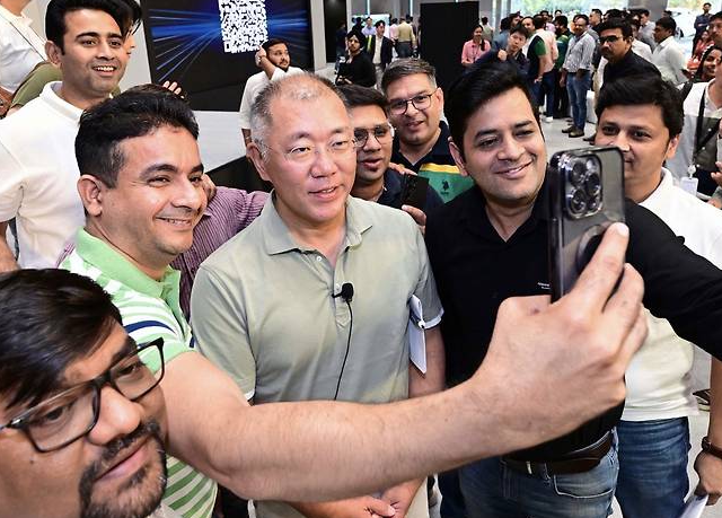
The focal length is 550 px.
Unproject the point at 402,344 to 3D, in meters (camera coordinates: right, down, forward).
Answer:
(0.11, 0.22, 1.42)

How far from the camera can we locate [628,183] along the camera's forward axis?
60.0 inches

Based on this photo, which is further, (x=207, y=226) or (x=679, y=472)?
(x=207, y=226)

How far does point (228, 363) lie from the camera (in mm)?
1227

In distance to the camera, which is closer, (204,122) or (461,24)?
(204,122)

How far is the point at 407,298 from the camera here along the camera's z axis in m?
1.39

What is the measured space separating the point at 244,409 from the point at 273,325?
1.72 ft

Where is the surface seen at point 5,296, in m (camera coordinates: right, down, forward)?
(-0.49, 0.05, 0.76)

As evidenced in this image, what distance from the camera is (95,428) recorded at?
2.39 ft

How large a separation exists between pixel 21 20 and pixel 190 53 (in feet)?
22.9

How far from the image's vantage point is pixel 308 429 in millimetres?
645

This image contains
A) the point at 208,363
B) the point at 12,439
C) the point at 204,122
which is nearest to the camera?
the point at 12,439

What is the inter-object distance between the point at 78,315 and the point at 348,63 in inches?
320

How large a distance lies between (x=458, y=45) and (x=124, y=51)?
960cm

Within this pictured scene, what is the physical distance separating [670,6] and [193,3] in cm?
1841

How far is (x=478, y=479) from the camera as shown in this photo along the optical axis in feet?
4.94

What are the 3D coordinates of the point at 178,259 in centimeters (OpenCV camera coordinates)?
(-59, 0, 178)

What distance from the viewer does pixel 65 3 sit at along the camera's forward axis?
2.07 metres

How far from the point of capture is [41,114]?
73.9 inches

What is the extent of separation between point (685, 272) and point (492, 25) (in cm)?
2443

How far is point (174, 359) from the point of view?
0.87m

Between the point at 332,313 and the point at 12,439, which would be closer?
the point at 12,439

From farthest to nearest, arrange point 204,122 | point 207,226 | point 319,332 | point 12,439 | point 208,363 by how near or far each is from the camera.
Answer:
point 204,122 → point 207,226 → point 319,332 → point 208,363 → point 12,439
